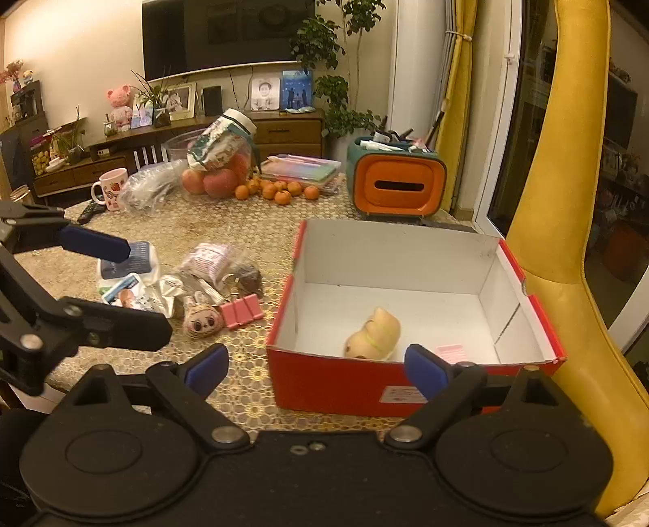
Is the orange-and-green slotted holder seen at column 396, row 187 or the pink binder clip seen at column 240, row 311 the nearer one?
That would be the pink binder clip.
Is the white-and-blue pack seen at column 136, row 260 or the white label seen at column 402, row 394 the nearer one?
That would be the white label.
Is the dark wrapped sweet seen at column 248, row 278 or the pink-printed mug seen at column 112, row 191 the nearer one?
That would be the dark wrapped sweet.
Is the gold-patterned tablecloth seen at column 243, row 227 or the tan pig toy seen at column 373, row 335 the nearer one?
That would be the tan pig toy.
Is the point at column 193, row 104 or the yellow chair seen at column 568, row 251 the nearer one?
That would be the yellow chair seen at column 568, row 251.
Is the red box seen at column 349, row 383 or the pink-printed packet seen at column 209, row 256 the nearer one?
That would be the red box.
